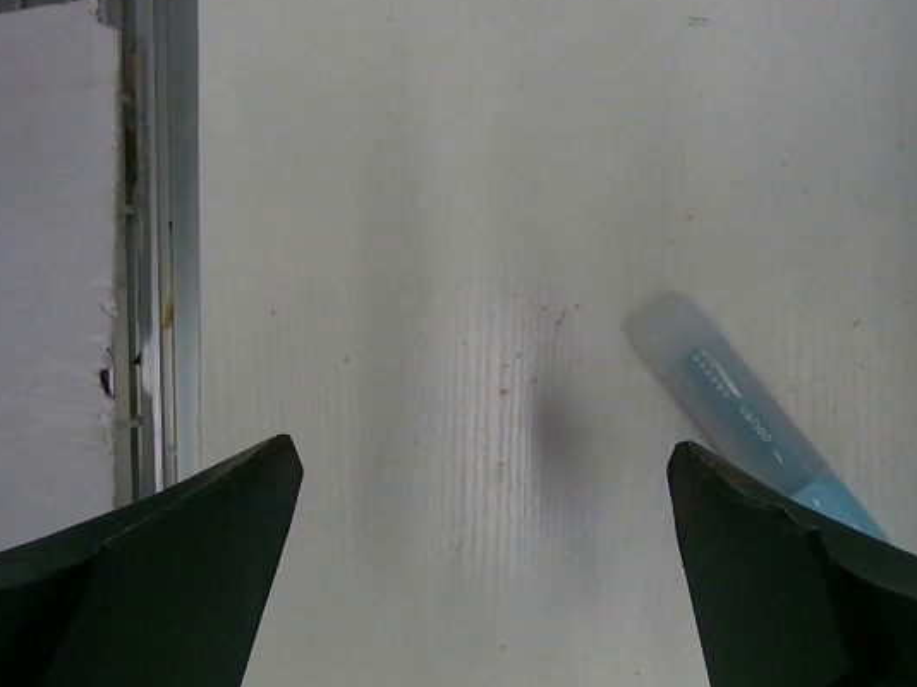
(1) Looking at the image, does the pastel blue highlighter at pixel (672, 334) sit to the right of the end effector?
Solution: yes
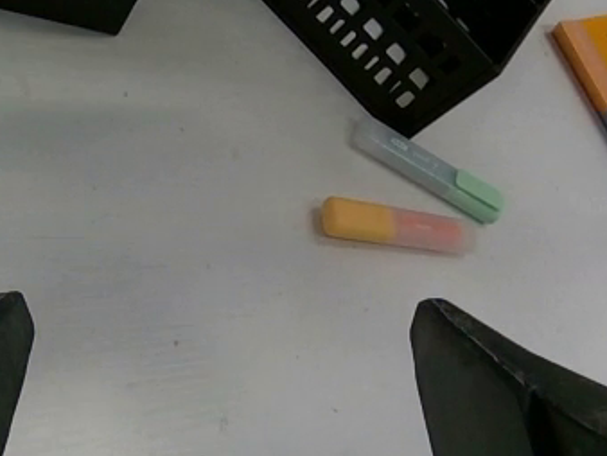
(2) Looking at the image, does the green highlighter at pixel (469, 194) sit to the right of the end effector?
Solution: yes
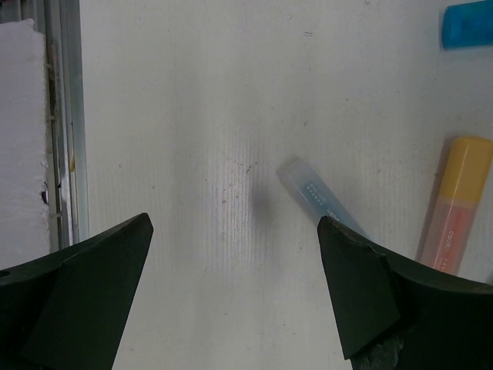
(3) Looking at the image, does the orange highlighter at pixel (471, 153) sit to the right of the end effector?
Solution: yes
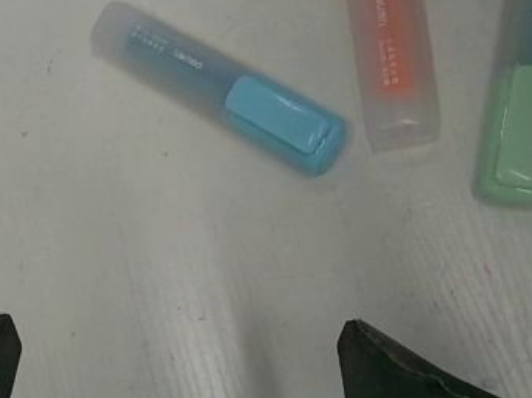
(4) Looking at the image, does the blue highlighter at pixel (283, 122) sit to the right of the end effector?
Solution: yes
